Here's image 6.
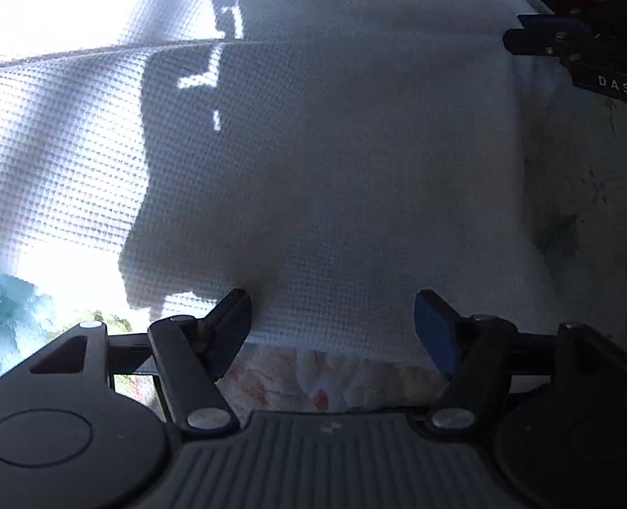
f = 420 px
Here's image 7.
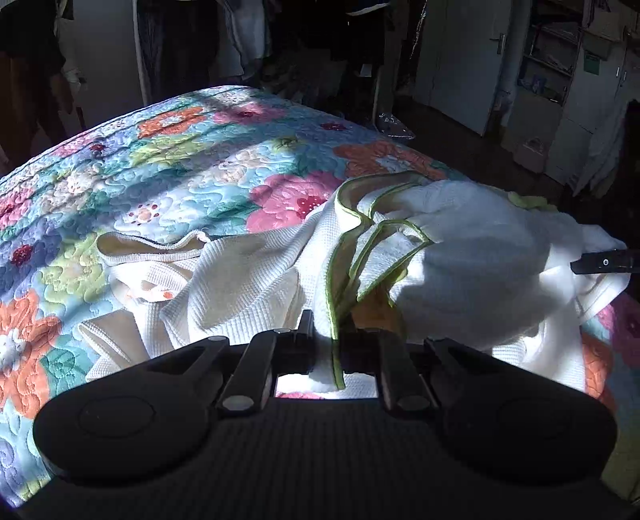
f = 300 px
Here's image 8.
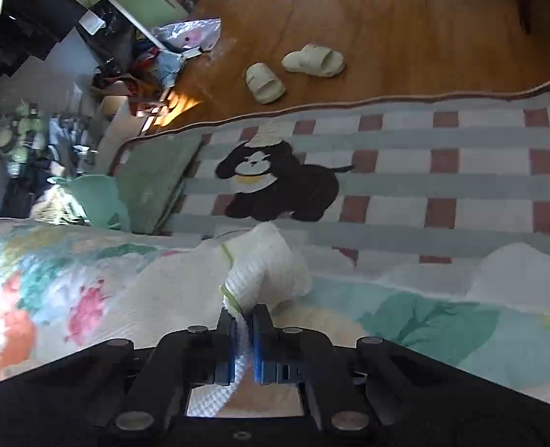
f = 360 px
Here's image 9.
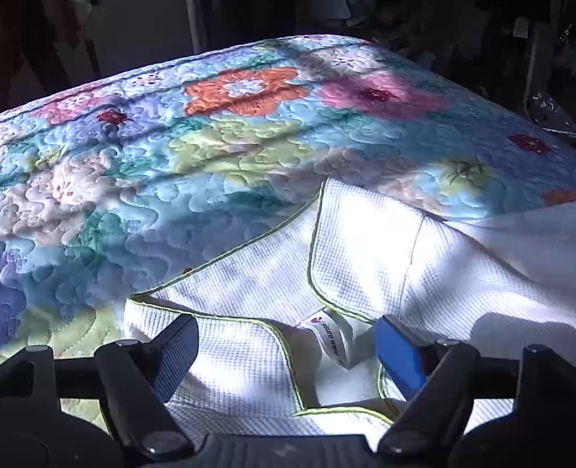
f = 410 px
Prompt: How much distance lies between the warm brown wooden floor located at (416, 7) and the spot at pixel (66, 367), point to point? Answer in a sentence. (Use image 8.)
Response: The real-world distance between the warm brown wooden floor located at (416, 7) and the spot at pixel (66, 367) is approximately 1395 millimeters.

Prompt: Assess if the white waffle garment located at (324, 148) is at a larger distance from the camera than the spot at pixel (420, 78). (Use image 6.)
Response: No

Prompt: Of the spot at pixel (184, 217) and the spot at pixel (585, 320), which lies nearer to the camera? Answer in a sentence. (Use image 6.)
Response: Between the spot at pixel (184, 217) and the spot at pixel (585, 320), the lens is nearest to the spot at pixel (184, 217).

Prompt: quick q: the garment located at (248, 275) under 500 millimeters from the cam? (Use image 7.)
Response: Yes

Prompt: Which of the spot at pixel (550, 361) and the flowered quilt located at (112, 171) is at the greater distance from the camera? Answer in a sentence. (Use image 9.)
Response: From the camera's viewpoint, the farther of the spot at pixel (550, 361) and the flowered quilt located at (112, 171) is the flowered quilt located at (112, 171).

